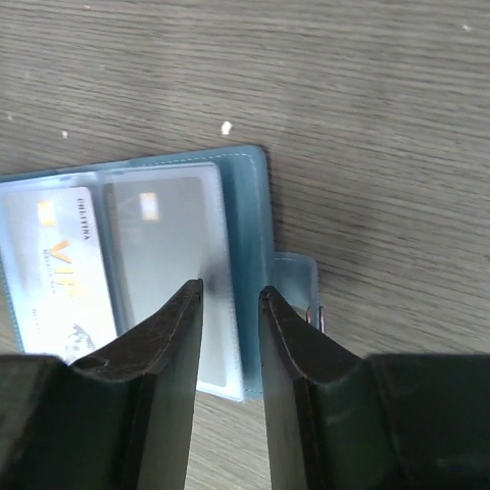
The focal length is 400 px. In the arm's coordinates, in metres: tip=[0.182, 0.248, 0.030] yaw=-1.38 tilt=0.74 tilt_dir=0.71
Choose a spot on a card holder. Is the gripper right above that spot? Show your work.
Card holder: at (258, 265)
Where the gripper would land: (233, 289)
Gap right in the image ≈ 0.009 m
Gap up in the image ≈ 0.009 m
Image right, in the arm's axes = (cos(yaw), sin(yaw)) = (cos(-1.38), sin(-1.38)) = (0.190, -0.982)
Image up, in the arm's axes = (-sin(yaw), cos(yaw)) = (0.982, 0.190)
Move = gap right * image right + gap up * image up = 0.009 * (0.190, -0.982) + 0.009 * (0.982, 0.190) = (0.011, -0.007) m
New position = tip + move = (0.182, 0.248) + (0.011, -0.007) = (0.193, 0.241) m
Length of the move = sqrt(0.011^2 + (-0.007)^2) = 0.013 m
Lined up (within 0.02 m)? 0.013 < 0.02, so yes
